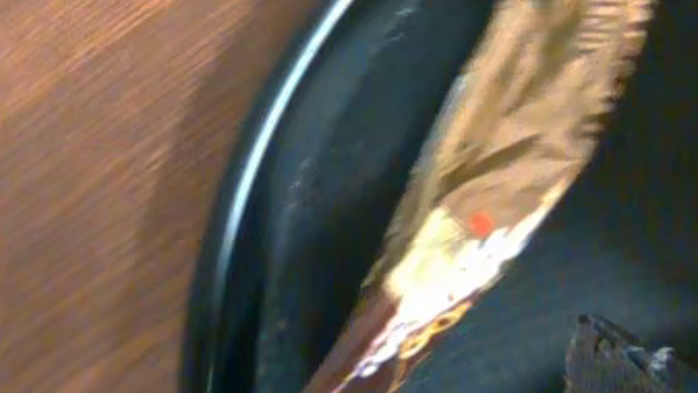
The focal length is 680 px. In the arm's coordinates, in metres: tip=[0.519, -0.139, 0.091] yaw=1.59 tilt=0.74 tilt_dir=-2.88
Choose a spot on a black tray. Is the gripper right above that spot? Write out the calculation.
Black tray: at (670, 251)
Where the gripper would land: (341, 327)
Error right in the picture: about 0.086 m
Error up in the picture: about 0.020 m
Picture right, in the arm's axes = (cos(yaw), sin(yaw)) = (cos(1.59), sin(1.59)) = (-0.019, 1.000)
Picture up, in the arm's axes = (-sin(yaw), cos(yaw)) = (-1.000, -0.019)
Move = error right * picture right + error up * picture up = 0.086 * (-0.019, 1.000) + 0.020 * (-1.000, -0.019) = (-0.022, 0.086) m
Goal = tip + move = (0.519, -0.139) + (-0.022, 0.086) = (0.497, -0.053) m
Length of the move = sqrt((-0.022)^2 + 0.086^2) = 0.089 m
Lined up (within 0.02 m)? 0.089 >= 0.02, so no
